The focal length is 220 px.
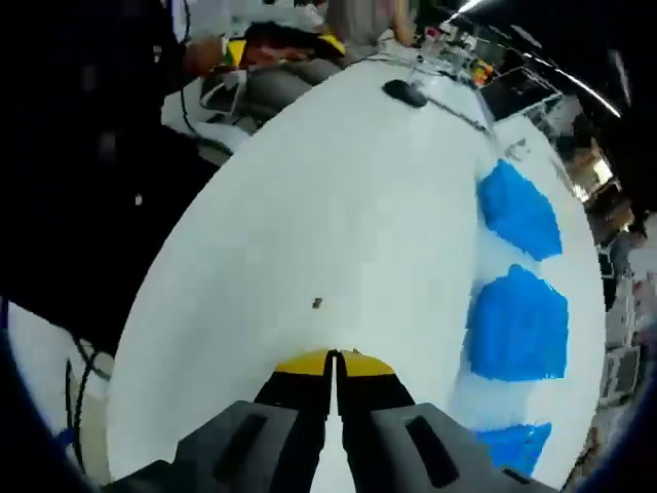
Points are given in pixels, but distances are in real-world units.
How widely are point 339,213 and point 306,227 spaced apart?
0.038 m

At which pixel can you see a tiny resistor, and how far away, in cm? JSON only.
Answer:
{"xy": [317, 303], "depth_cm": 18.0}

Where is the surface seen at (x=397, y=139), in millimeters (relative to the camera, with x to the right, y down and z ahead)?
(99, -166, 291)

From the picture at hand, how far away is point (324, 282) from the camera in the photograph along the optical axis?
0.620 ft

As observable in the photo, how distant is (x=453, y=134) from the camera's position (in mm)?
339

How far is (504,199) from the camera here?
0.728 ft

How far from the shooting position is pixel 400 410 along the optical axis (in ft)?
0.171

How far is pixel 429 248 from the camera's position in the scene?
220mm

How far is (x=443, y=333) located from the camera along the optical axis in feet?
0.600

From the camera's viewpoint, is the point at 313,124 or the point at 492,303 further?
the point at 313,124

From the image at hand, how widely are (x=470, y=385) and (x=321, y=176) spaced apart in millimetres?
286

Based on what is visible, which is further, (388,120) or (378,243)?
(388,120)

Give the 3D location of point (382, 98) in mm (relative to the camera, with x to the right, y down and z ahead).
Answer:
(98, -297, 348)

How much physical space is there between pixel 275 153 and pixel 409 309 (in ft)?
0.757

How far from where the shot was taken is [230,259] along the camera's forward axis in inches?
7.26

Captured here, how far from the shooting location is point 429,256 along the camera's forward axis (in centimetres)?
21.5

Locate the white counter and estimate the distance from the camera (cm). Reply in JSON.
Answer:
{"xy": [339, 204], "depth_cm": 22.4}

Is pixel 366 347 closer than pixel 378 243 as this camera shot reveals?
Yes

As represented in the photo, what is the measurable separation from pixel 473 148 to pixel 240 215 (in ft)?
1.413
